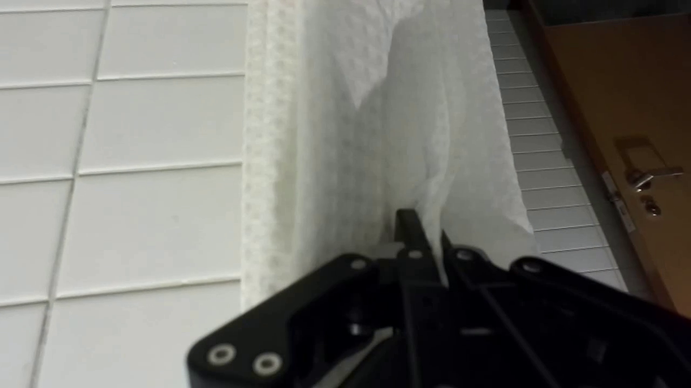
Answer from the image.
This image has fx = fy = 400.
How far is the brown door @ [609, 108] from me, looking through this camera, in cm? 145.6 centimetres.
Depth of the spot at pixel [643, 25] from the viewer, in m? 1.677 metres.
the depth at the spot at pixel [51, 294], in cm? 22.6 centimetres.
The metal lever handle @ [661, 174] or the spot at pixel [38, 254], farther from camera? The metal lever handle @ [661, 174].
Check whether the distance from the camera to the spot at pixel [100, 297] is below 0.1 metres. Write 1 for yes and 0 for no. 0
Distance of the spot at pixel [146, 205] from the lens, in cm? 24.9 centimetres.
